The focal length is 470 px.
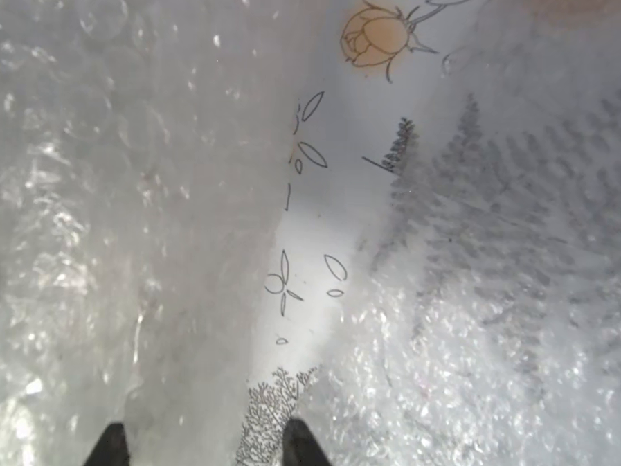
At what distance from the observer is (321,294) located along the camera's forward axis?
162 millimetres

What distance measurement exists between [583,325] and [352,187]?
0.256ft

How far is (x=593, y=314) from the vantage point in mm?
166

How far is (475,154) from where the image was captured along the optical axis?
154 millimetres

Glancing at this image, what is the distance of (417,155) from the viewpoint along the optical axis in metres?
0.15

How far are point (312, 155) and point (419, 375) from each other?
0.248ft

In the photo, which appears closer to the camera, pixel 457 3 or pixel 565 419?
pixel 457 3

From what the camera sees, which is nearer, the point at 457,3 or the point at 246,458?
the point at 457,3

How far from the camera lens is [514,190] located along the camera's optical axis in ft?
0.51

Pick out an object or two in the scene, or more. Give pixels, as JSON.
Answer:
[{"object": "roll", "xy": [90, 88]}]

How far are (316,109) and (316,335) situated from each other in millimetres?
70

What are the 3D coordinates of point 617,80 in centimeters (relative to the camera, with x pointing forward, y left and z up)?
(15.1, -8.2, 4.1)

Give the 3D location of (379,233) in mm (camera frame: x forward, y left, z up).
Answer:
(158, -20, 0)

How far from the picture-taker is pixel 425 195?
156 millimetres

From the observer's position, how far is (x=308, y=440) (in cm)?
9.4

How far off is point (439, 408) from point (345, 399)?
0.03 metres

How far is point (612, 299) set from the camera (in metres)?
0.17
